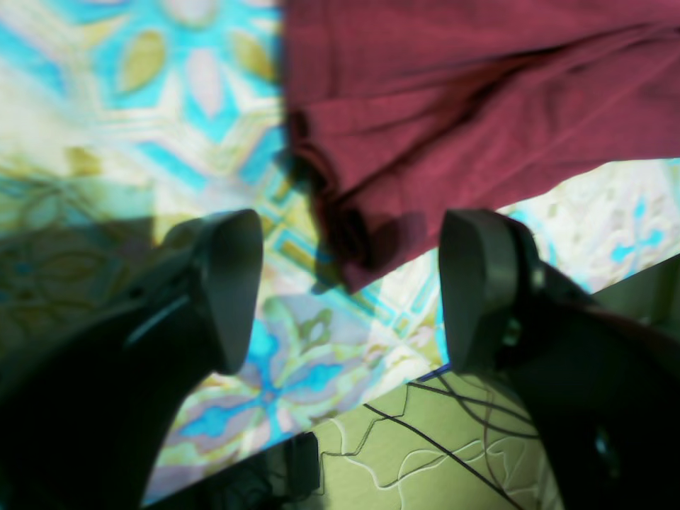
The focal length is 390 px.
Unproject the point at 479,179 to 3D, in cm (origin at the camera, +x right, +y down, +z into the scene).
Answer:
(5.2, -2.8, 14.1)

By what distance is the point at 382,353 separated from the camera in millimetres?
164

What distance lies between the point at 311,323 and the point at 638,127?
0.585 feet

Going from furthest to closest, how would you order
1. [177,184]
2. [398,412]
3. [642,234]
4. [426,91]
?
[398,412] > [642,234] > [426,91] > [177,184]

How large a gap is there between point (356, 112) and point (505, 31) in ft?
0.223

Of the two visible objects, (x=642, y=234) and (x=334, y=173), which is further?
(x=642, y=234)

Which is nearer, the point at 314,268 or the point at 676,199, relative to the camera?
the point at 314,268

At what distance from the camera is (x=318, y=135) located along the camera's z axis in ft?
0.417

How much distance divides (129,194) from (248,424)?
0.090 metres

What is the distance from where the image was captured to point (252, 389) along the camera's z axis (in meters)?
0.141

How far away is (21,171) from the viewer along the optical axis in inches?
3.90

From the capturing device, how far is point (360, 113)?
0.132 meters

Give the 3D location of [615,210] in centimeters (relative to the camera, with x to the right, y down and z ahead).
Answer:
(16.2, -2.6, 21.5)

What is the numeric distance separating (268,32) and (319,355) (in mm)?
111

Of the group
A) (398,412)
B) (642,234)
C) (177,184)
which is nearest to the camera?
(177,184)

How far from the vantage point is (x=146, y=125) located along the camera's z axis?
0.354 ft

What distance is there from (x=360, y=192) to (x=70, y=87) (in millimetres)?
84

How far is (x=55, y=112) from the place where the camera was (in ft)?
0.325

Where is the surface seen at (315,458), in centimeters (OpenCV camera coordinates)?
(-6.8, 58.7, 110.6)

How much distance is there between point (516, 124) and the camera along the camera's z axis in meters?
0.141

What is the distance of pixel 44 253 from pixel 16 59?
1.84 inches

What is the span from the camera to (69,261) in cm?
10.8

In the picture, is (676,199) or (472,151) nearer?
(472,151)
